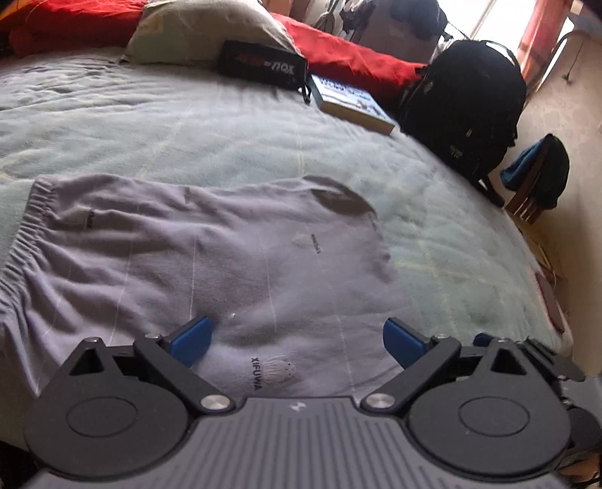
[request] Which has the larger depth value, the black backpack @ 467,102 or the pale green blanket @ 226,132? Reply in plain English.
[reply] Of the black backpack @ 467,102 and the pale green blanket @ 226,132, the more remote from the camera is the black backpack.
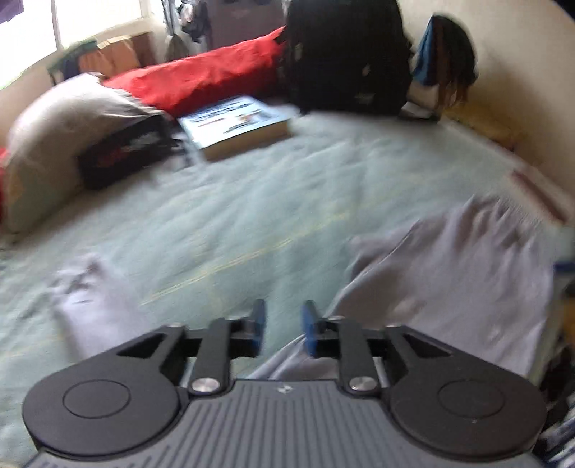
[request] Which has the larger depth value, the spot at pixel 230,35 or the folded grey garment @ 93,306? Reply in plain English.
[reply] Of the spot at pixel 230,35 and the folded grey garment @ 93,306, the more remote from the camera is the spot at pixel 230,35.
